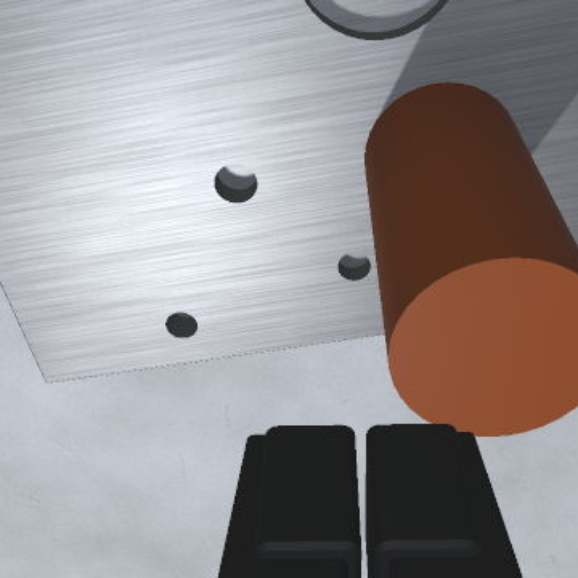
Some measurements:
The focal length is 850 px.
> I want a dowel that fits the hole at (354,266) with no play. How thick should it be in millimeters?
8 millimeters
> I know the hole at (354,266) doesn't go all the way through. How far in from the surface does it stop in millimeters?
6 millimeters
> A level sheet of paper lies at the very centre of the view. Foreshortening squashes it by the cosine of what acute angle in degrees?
33°
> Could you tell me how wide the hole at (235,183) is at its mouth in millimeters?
10 millimeters
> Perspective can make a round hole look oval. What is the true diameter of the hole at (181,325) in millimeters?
8 millimeters
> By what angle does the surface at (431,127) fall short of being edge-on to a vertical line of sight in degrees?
0°
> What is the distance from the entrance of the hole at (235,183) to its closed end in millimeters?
7 millimeters
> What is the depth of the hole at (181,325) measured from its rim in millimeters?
9 millimeters
